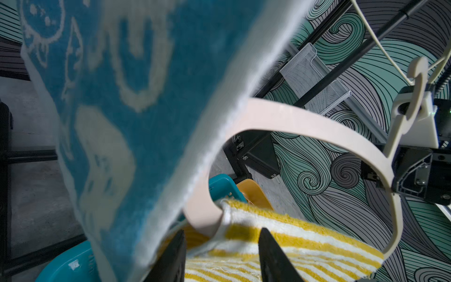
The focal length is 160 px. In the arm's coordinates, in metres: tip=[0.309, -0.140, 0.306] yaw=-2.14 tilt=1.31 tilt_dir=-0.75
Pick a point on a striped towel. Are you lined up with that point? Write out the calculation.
Striped towel: at (328, 256)
Spot straight below the gripper: (222, 233)
Gap right in the image: about 0.150 m
Gap up in the image: about 0.008 m, ignoring height (the point only appears below the landing spot because of the viewpoint)
Image right, in the arm's axes = (cos(yaw), sin(yaw)) = (cos(-2.14), sin(-2.14)) = (-0.539, -0.842)
Image up, in the arm's axes = (-sin(yaw), cos(yaw)) = (0.842, -0.539)
Move = gap right * image right + gap up * image up = 0.150 * (-0.539, -0.842) + 0.008 * (0.842, -0.539) = (-0.074, -0.131) m
Target = tip + move = (0.309, -0.140) + (-0.074, -0.131) = (0.235, -0.271) m
Length of the move = sqrt((-0.074)^2 + (-0.131)^2) = 0.150 m
Lined up (within 0.02 m)? 0.150 >= 0.02, so no
